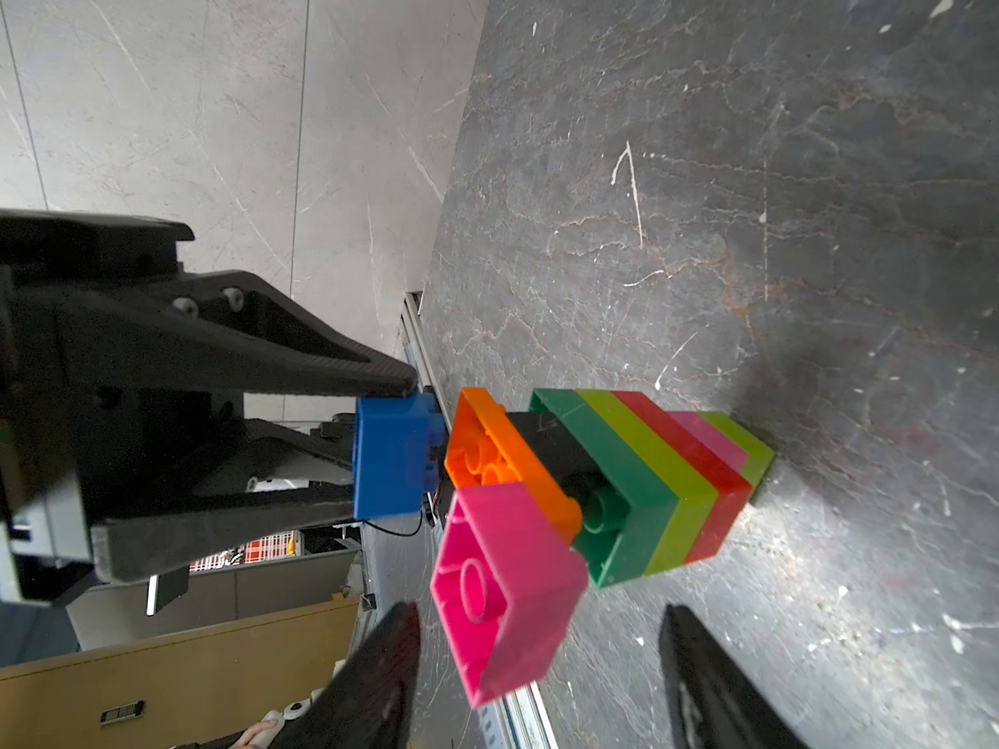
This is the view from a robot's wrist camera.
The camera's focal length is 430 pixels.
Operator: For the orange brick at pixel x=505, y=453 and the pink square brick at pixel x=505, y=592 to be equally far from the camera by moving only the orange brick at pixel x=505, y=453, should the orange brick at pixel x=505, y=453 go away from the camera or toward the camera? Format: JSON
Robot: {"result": "toward the camera"}
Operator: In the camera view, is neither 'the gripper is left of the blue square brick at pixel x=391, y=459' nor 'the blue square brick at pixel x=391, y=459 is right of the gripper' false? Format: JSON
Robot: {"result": "no"}
